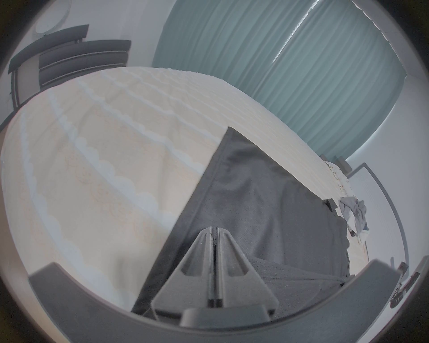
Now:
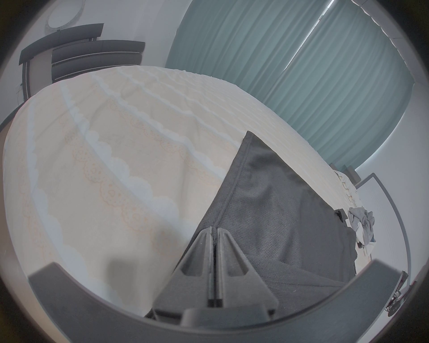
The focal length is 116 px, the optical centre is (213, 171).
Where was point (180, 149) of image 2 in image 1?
[160, 148]
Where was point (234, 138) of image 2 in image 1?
[214, 134]
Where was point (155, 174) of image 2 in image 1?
[137, 172]
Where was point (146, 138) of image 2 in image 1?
[129, 140]
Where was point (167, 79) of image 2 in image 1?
[151, 79]
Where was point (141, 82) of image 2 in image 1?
[125, 84]
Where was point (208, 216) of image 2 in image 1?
[184, 207]
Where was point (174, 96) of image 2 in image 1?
[157, 97]
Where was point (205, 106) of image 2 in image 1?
[188, 104]
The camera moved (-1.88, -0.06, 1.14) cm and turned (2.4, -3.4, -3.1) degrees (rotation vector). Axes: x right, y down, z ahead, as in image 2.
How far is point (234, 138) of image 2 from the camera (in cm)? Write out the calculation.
Match in image 1: (214, 134)
Lens distortion: small
Corrected for the turn = (214, 134) rotated by (-2.4, 3.4, 3.1) degrees = (223, 139)
Parallax in x = 223 - 234 = -11 px
Pixels from centre = 223 - 213 = 10 px
Depth = (focal length * move right - pixels from centre * move ahead) / parallax = (116 * (-1.88) - 10 * 1.14) / (-11) = (-218.08 - 11.4) / (-11) = -229.48 / (-11) = 20.9 cm
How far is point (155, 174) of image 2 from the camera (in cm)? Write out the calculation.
Match in image 1: (137, 172)
Lens distortion: too large to triangulate
Depth by eye ~ 10.0 cm
